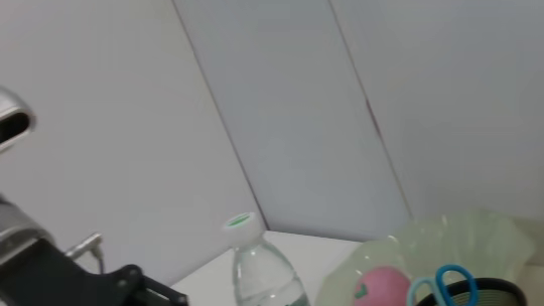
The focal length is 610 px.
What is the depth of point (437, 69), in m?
0.629
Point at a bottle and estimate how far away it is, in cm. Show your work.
Location: (268, 293)
Edges: (235, 295), (296, 272)
Apparent size = √((296 - 235)² + (295 - 272)²) = 65 px
Actual size ≈ 5.6 cm
Distance from the camera = focal length × actual size / apparent size = 610 × 5.6 / 65 = 52.6 cm
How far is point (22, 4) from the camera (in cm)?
88.2
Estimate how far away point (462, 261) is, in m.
0.657
